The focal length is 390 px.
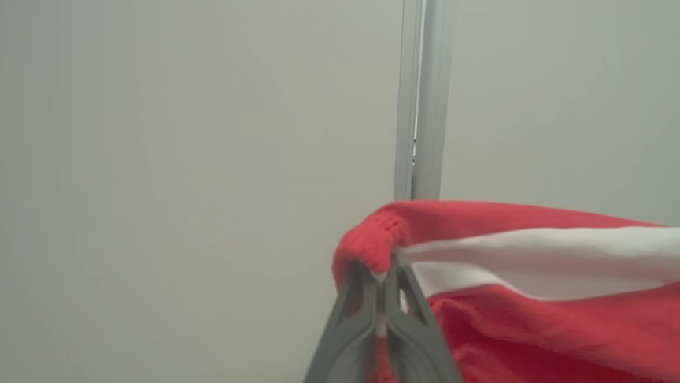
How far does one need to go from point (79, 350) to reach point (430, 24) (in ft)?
1.815

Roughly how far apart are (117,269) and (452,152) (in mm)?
432

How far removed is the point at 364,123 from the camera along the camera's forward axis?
499 millimetres

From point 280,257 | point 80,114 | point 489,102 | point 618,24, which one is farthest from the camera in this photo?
point 618,24

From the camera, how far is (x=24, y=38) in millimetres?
388

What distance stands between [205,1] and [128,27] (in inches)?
3.05

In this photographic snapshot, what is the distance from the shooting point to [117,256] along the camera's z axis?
424 millimetres

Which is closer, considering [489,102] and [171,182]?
[171,182]

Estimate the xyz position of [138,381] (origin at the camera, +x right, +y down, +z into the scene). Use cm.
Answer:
(-22.5, 21.3, 43.2)

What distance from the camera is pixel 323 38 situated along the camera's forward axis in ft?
1.535

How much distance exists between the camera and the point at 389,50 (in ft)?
1.634

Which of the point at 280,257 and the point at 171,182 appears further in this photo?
the point at 280,257

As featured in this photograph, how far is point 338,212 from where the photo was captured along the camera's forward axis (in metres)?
0.500

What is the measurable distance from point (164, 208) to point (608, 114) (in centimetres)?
68.0

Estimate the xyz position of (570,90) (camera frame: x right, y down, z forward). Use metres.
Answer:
(0.361, -0.161, 0.587)

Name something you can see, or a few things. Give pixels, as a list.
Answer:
- garment (590, 346)

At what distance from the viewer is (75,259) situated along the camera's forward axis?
412 millimetres

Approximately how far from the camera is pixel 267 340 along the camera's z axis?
0.481 m
